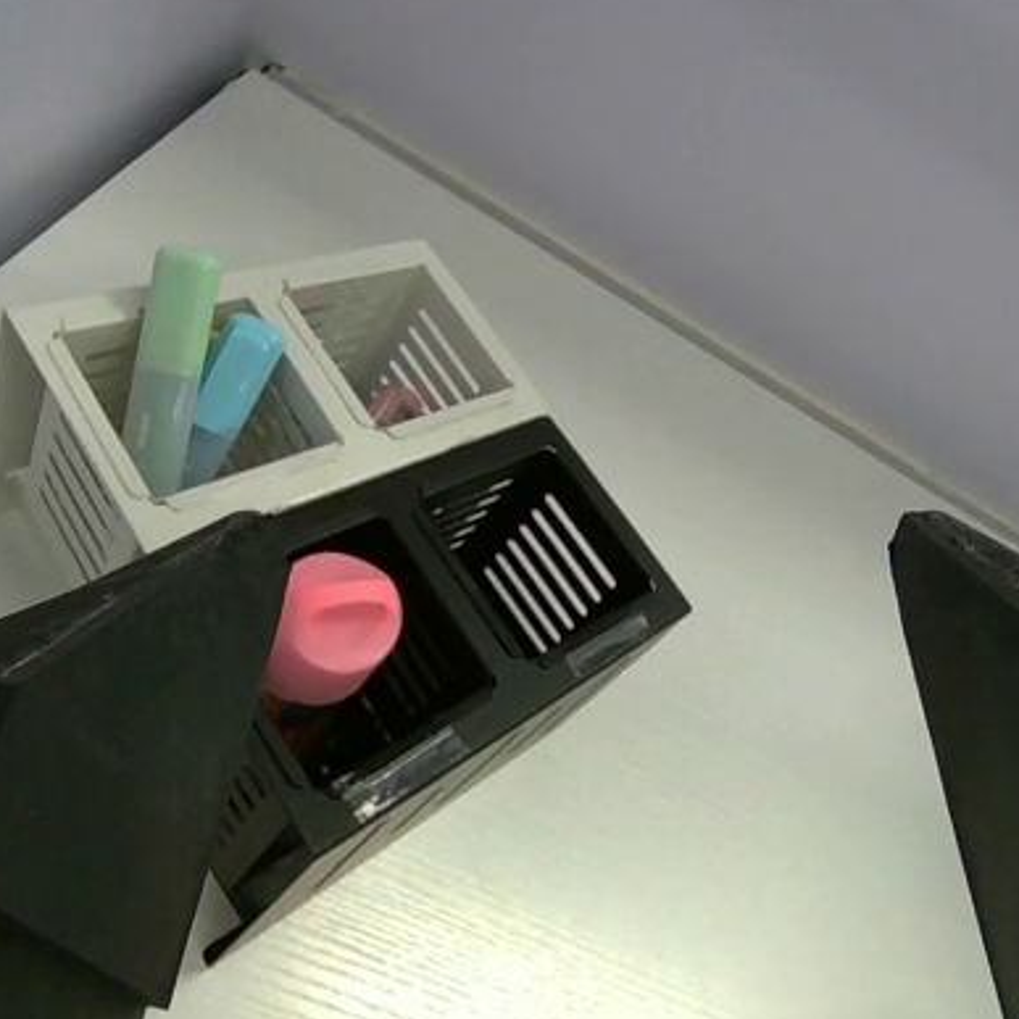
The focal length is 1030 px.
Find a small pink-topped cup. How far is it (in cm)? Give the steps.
Pixel: (340, 620)
Edges: (319, 705), (356, 559)
Apparent size = √((356 - 319)² + (705 - 559)²) = 151 px
Actual size ≈ 4.7 cm
Depth = focal length · actual size / apparent size = 1030 · 4.7 / 151 = 32.1 cm
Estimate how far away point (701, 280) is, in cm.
80.4
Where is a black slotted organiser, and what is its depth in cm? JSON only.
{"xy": [533, 593], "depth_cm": 47.8}
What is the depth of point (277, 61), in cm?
76.0
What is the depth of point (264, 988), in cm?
38.0
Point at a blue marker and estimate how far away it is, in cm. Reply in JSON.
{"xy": [246, 351], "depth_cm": 38.5}
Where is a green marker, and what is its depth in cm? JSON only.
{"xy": [188, 272], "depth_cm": 36.6}
